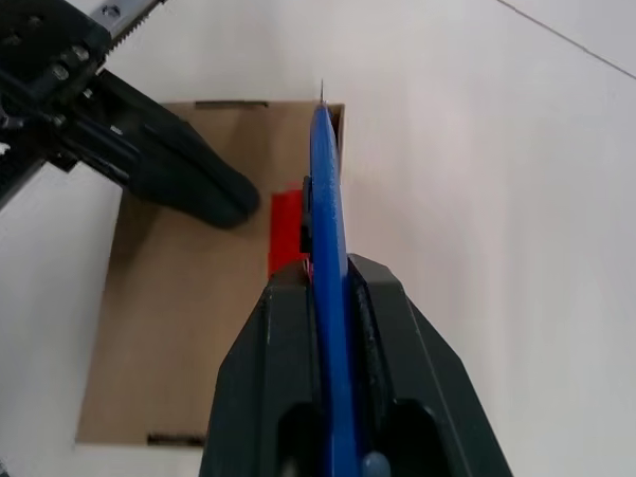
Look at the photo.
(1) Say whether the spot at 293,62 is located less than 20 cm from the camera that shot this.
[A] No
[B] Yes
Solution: [A]
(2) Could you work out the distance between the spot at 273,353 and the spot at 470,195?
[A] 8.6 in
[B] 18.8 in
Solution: [A]
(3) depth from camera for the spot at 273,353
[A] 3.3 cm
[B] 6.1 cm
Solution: [B]
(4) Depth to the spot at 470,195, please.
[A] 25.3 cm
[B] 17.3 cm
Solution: [A]
